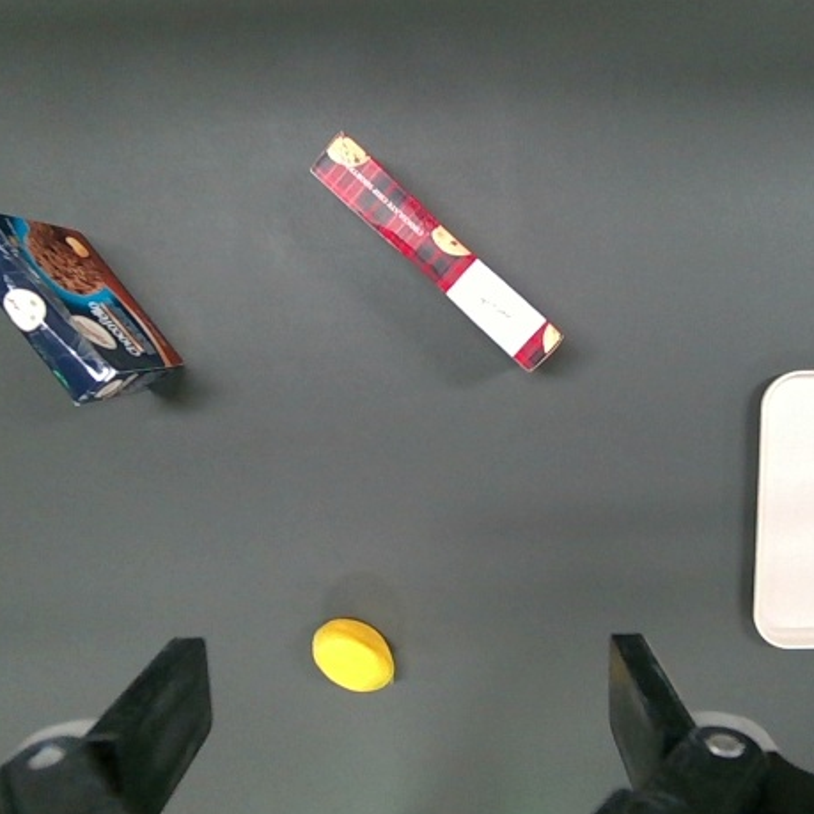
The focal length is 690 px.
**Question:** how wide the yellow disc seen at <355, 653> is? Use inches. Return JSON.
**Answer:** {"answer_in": 3.0}

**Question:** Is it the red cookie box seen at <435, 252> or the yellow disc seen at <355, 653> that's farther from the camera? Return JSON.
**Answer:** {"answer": "yellow disc"}

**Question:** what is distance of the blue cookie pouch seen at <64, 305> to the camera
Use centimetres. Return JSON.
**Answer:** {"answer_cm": 50.1}

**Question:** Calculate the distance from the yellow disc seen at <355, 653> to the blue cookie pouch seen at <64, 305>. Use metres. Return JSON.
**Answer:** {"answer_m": 0.380}

